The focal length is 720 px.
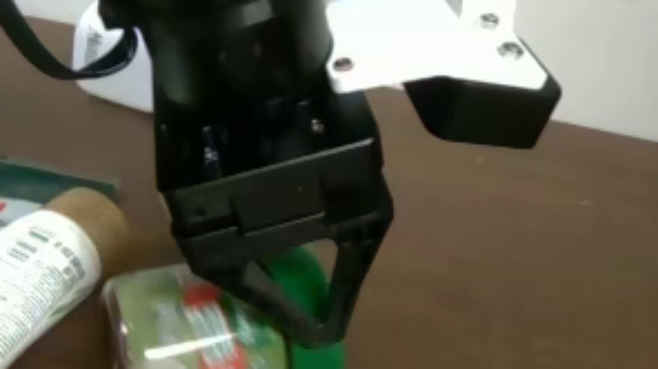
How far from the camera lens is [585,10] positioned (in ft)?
1.865

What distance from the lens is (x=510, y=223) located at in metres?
0.468

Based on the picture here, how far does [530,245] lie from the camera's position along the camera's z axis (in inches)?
17.66

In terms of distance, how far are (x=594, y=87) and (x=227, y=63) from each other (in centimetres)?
46.8

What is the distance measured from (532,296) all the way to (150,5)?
0.289 meters

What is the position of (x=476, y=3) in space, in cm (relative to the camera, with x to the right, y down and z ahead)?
(5.2, -6.4, 25.4)

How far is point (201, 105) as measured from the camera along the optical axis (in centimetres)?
21.2

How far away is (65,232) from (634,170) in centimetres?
41.5

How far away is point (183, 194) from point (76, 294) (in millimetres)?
162

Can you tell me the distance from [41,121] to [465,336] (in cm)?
33.3

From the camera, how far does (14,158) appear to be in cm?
46.6

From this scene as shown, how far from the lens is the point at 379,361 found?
1.147 ft

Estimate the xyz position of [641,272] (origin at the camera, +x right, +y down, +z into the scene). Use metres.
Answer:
(0.186, 0.052, 0.437)

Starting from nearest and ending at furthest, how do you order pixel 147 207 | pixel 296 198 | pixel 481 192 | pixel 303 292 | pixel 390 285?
1. pixel 296 198
2. pixel 303 292
3. pixel 390 285
4. pixel 147 207
5. pixel 481 192

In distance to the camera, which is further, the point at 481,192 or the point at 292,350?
the point at 481,192

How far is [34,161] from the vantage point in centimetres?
46.7

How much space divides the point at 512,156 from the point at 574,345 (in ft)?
0.654

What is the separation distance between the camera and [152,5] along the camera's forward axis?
0.629ft

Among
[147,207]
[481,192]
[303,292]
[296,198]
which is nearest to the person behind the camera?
[296,198]

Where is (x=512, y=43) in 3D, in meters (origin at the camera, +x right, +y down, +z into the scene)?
(0.061, -0.047, 0.238)

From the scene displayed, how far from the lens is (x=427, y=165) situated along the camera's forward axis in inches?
20.50

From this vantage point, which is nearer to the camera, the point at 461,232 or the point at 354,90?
the point at 354,90
